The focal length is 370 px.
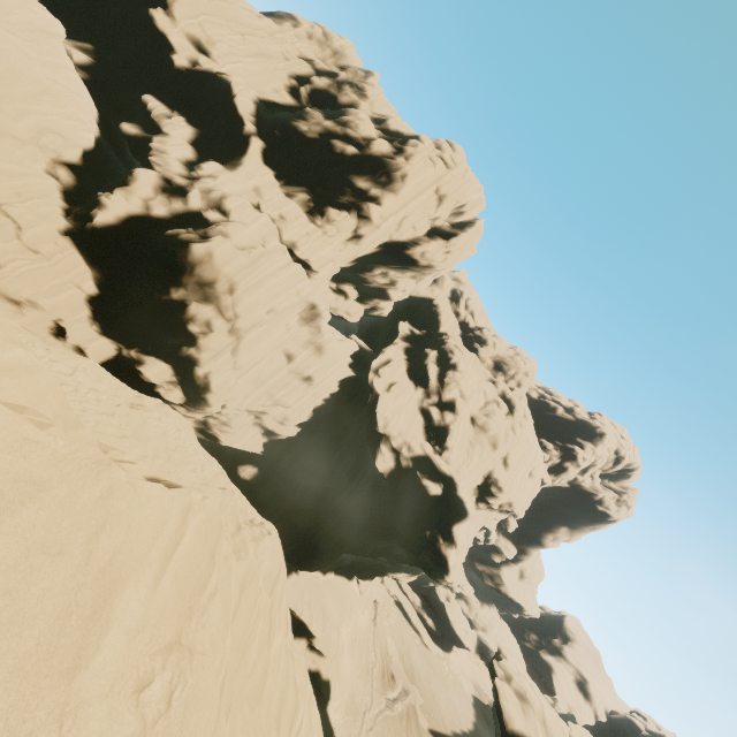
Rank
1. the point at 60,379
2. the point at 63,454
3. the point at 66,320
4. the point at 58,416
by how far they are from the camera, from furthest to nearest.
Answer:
the point at 66,320
the point at 60,379
the point at 58,416
the point at 63,454

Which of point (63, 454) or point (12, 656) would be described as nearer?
point (12, 656)

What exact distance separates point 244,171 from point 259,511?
28233mm

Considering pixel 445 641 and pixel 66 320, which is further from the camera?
pixel 445 641

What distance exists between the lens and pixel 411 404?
39719 mm

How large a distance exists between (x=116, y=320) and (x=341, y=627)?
132ft

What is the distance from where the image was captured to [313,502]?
3462cm

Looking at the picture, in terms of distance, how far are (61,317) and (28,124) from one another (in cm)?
1209

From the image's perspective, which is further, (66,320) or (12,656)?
(66,320)

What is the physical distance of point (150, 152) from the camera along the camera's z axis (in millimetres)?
27172

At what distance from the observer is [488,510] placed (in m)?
43.6

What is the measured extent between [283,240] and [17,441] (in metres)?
28.6

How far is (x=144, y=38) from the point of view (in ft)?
104

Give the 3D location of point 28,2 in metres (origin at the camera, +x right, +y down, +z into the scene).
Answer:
(-21.47, -23.07, 23.25)

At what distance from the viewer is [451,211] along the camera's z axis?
38156mm

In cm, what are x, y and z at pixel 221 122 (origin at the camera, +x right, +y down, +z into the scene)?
(-1266, -2119, 3177)

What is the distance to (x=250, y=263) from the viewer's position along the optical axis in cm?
2625

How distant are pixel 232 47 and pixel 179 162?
16027 millimetres

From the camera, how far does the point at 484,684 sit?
64.1 meters

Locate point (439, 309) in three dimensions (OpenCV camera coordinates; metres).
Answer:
(10.53, -8.82, 54.81)

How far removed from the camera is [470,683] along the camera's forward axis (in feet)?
182

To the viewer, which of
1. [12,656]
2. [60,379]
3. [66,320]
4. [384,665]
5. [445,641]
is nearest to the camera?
[12,656]

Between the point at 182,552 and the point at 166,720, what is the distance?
2.04m
